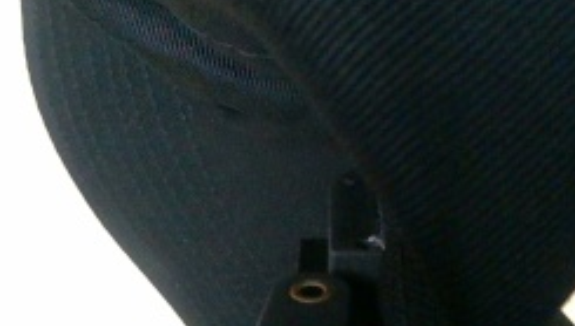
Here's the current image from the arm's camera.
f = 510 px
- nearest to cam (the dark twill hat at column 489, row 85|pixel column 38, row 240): The dark twill hat at column 489, row 85.
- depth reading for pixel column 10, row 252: 23 centimeters.
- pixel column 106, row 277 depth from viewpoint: 22 centimeters.
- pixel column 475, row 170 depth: 6 centimeters.
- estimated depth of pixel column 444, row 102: 6 centimeters.
